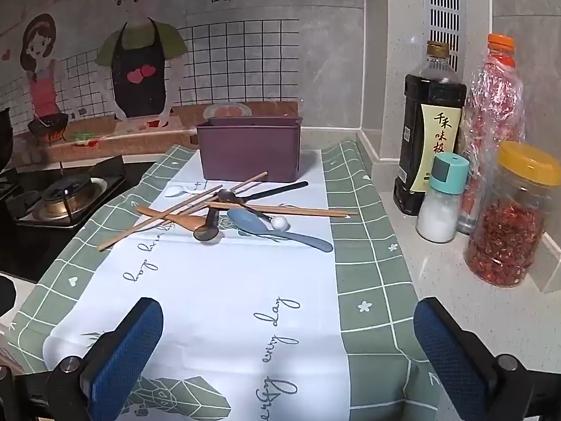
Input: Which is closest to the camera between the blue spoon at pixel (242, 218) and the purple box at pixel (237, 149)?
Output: the blue spoon
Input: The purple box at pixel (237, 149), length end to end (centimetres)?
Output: approximately 18.2 centimetres
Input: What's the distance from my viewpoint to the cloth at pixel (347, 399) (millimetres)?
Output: approximately 187 millimetres
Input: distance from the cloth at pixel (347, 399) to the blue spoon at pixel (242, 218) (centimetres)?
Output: approximately 28.2 centimetres
